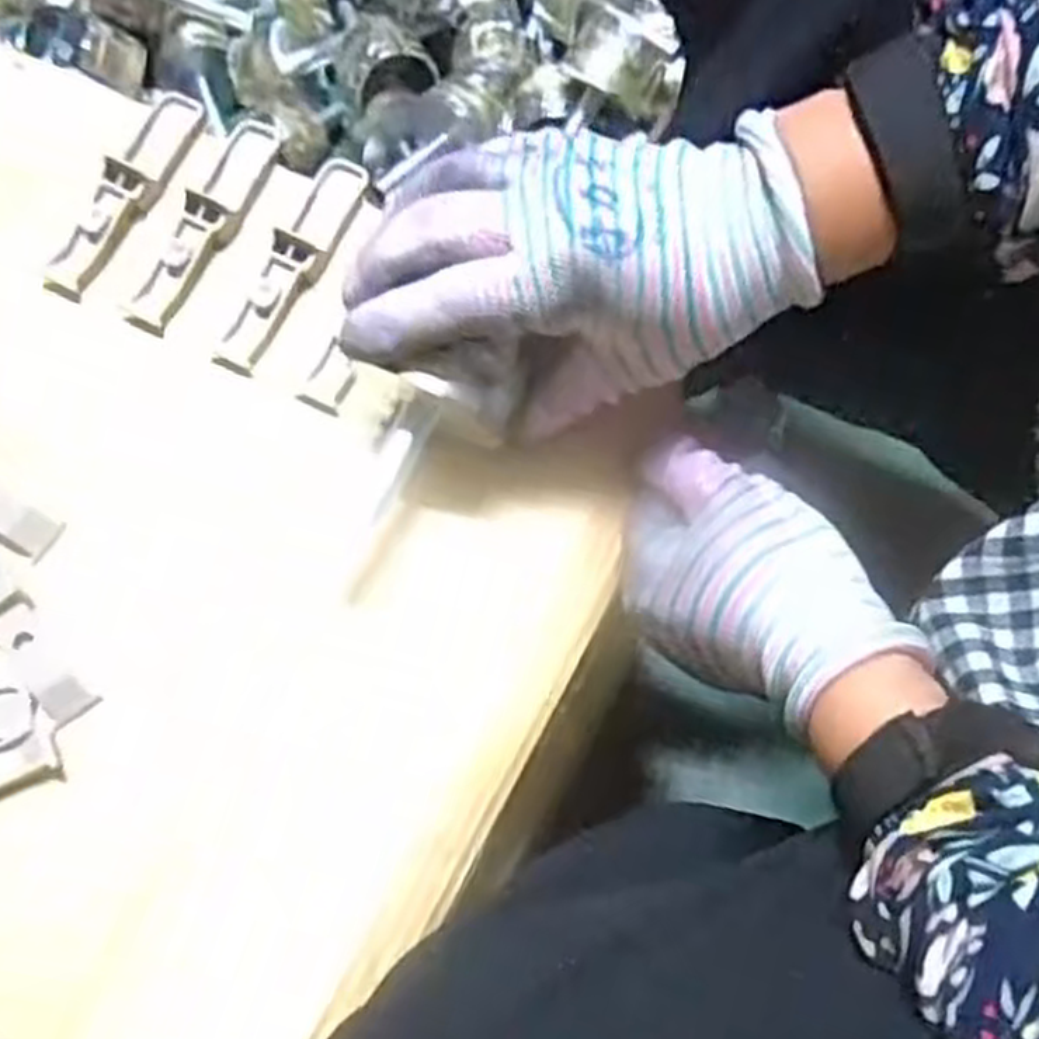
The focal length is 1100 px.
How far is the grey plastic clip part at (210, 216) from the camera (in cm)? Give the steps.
Opposite edges: (261, 123), (138, 327)
Real size ≈ 9.7 cm
Size in pixels = √((261 - 138)² + (327 - 123)²) = 238 px
Depth = focal length · real size / size in pixels = 1100 · 9.7 / 238 = 44.8 cm
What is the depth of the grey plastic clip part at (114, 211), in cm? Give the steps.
Opposite edges: (191, 101), (46, 289)
Real size ≈ 9.8 cm
Size in pixels = √((191 - 46)² + (289 - 101)²) = 237 px
Depth = focal length · real size / size in pixels = 1100 · 9.8 / 237 = 45.5 cm
